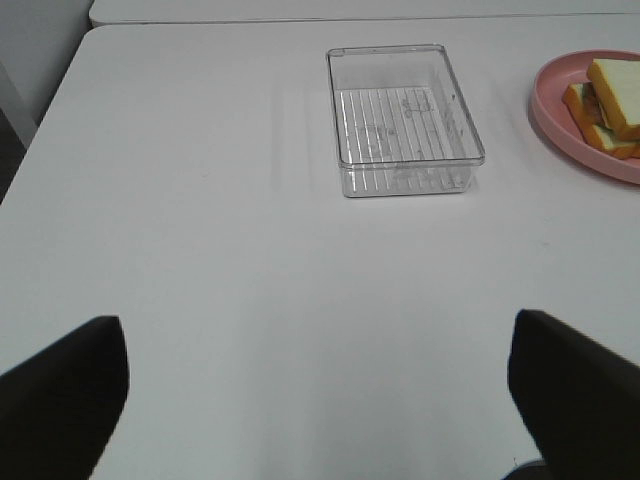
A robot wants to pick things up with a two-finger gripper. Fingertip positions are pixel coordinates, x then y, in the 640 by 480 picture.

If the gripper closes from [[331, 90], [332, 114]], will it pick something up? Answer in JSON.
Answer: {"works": false, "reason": "too_narrow"}

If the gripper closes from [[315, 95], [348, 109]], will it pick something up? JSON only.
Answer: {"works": true}

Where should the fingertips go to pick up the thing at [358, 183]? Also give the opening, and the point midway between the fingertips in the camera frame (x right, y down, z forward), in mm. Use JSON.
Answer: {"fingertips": [[430, 111], [472, 110]], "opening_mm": 45, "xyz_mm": [141, -114, 526]}

